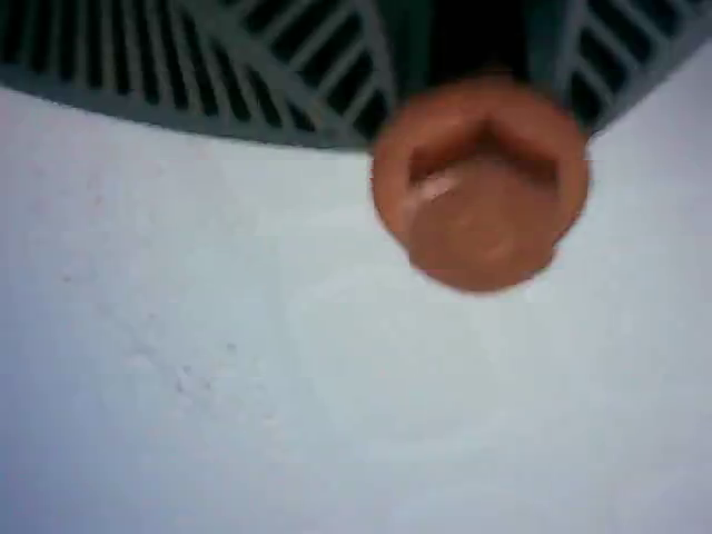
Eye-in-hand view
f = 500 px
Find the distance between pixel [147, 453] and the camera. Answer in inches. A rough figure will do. Approximately 7 inches.
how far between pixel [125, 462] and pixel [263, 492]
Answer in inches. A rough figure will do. It's about 2 inches.
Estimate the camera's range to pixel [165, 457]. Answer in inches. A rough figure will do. Close to 7 inches.
